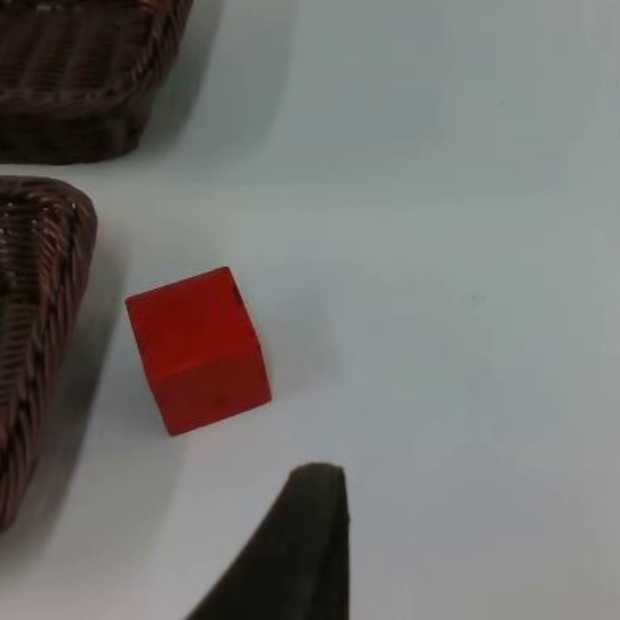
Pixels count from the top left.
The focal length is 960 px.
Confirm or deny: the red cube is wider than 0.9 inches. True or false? True
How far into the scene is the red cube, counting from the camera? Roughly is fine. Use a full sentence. The estimated depth of the red cube from the camera is 16 inches.
